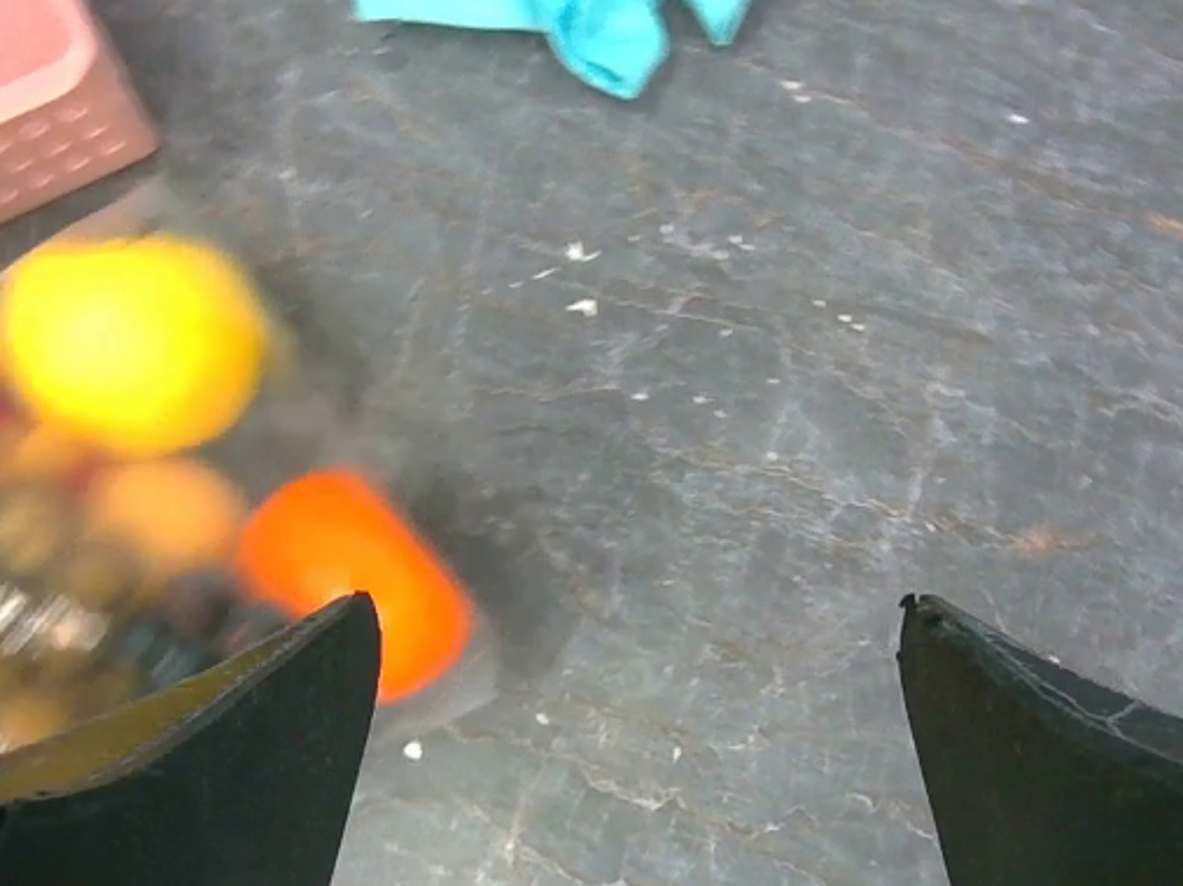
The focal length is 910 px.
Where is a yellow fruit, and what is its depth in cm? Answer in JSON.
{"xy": [131, 343], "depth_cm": 28.8}
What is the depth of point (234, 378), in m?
0.312
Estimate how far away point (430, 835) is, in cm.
37.9
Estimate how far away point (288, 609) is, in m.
0.297
